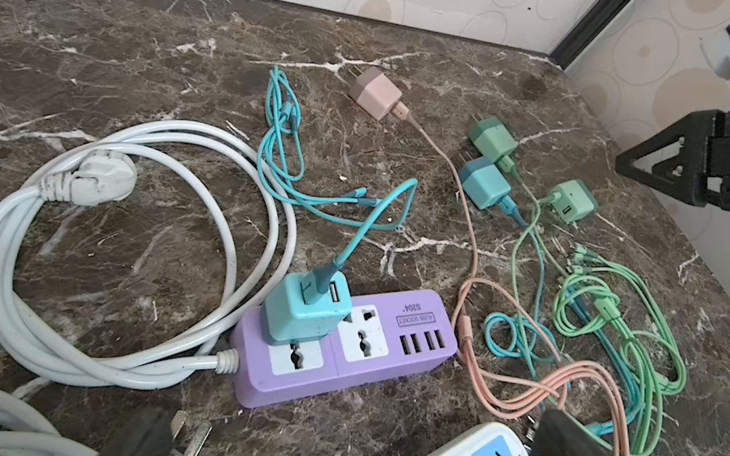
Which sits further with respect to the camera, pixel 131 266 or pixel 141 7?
pixel 141 7

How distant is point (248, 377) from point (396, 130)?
1.006 feet

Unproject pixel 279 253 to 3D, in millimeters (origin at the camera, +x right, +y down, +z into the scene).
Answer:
(-67, 17, 353)

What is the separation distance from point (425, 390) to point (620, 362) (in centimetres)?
22.3

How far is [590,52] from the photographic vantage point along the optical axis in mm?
834

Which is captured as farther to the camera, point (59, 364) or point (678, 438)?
point (678, 438)

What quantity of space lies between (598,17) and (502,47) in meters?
0.21

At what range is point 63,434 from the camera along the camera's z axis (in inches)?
9.57

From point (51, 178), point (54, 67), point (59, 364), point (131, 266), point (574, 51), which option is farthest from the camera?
point (574, 51)

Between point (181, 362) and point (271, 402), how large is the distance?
2.37 inches

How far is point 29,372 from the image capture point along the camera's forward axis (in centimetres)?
24.8

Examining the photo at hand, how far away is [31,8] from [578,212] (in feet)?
1.89

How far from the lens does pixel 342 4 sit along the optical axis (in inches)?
23.80

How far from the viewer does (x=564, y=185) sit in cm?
54.9

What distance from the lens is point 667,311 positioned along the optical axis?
1.829 feet

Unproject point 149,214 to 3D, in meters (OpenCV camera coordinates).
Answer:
(-0.154, -0.010, 0.320)

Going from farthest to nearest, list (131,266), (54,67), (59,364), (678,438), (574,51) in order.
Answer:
(574,51) → (678,438) → (54,67) → (131,266) → (59,364)

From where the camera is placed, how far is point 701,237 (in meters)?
0.73

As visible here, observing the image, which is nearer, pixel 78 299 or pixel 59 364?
pixel 59 364

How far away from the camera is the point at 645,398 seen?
1.447 feet

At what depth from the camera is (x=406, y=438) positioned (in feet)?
1.09

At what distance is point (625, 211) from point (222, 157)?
54.1 cm

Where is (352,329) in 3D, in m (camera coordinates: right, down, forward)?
(-0.010, 0.062, 0.316)
